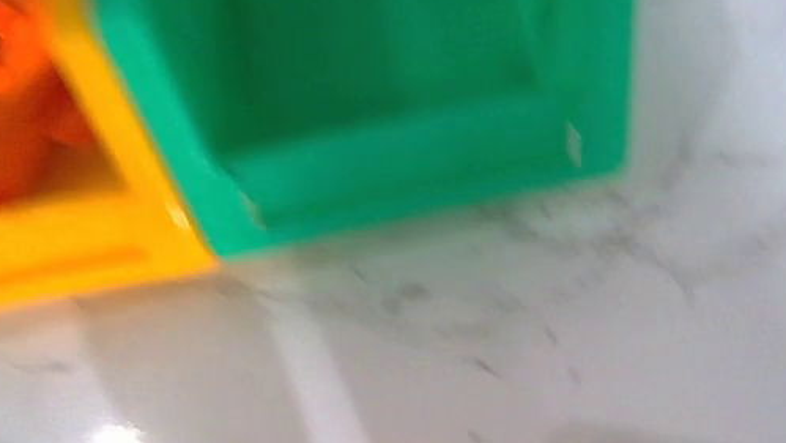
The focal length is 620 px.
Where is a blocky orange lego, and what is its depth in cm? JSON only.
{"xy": [11, 107], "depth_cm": 18.0}
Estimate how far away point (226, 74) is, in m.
0.19
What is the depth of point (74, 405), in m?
0.20
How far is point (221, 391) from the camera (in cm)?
20.1
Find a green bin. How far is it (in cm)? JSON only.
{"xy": [331, 78], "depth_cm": 21.1}
